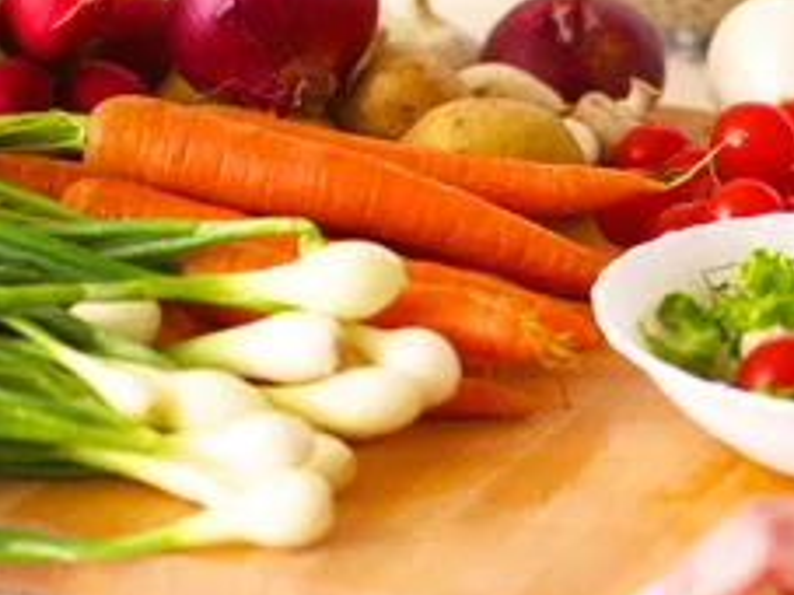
How long is the carrot near (330, 190), as best you can tell? No need to be exact.
Answer: About 0.2 metres.
Camera distance of the carrot near (330, 190)? No need to be exact.
Answer: About 1.5 metres.
how wide is the carrot near (330, 190), more than 0.07 metres?
Answer: No.
